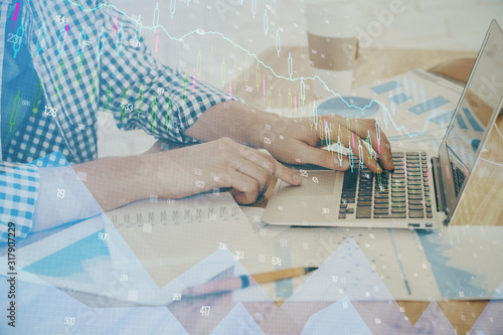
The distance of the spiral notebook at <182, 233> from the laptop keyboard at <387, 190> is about 24.9 centimetres.
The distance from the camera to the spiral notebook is 67.8 centimetres.
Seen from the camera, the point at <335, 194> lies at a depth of 71.4 centimetres.
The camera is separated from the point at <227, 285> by 67.3 centimetres.
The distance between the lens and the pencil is 67.7 centimetres.
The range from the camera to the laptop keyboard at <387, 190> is 71.6 centimetres.
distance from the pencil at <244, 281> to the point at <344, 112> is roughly 25.5 centimetres
